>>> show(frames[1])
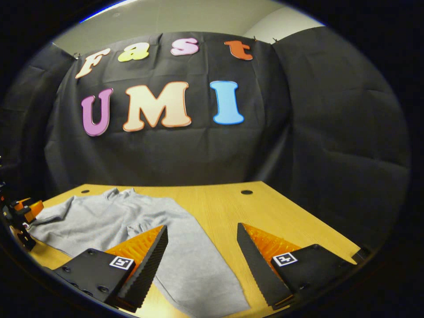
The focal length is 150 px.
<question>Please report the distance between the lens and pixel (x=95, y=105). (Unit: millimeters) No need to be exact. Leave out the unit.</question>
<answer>578</answer>
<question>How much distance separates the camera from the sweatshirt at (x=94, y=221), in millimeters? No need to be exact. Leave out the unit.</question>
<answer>262</answer>
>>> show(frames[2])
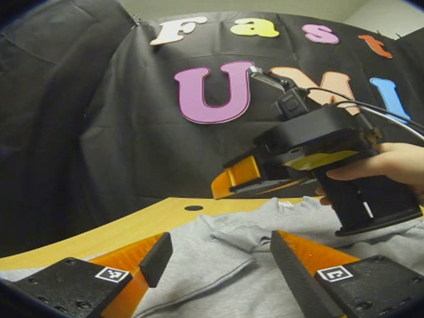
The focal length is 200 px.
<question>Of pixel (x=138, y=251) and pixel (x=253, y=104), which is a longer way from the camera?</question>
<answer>pixel (x=253, y=104)</answer>
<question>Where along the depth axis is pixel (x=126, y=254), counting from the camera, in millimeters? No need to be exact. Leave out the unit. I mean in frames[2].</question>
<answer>99</answer>
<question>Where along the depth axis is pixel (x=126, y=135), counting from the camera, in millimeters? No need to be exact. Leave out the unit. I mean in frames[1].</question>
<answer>637</answer>
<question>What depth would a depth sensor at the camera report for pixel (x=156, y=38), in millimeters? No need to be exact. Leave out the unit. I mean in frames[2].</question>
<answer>711</answer>
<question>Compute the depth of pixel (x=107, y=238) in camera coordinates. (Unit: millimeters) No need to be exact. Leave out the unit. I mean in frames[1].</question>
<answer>219</answer>
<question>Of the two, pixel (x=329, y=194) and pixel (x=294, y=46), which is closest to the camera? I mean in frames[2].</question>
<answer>pixel (x=329, y=194)</answer>
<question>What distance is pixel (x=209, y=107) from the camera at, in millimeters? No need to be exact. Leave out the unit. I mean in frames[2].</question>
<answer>666</answer>
